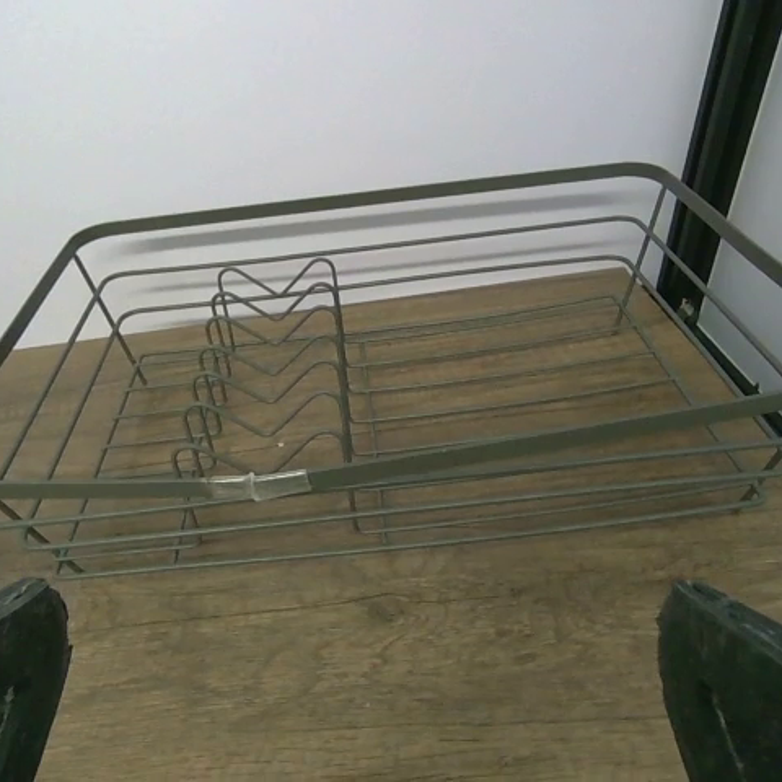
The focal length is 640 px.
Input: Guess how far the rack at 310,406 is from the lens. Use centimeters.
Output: 44.7 centimetres
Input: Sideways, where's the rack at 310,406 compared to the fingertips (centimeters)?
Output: left 3.5 centimetres
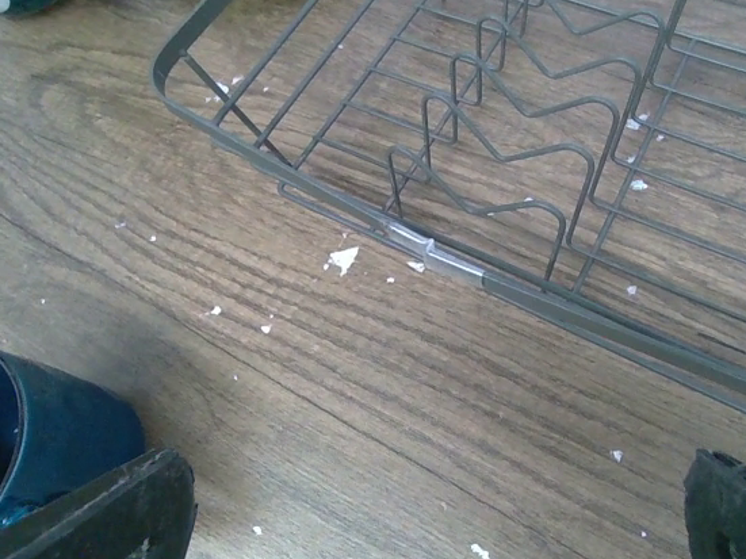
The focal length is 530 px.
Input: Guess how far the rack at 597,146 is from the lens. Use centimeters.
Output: 31.5 centimetres
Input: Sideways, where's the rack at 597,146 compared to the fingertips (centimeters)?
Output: right 9.5 centimetres
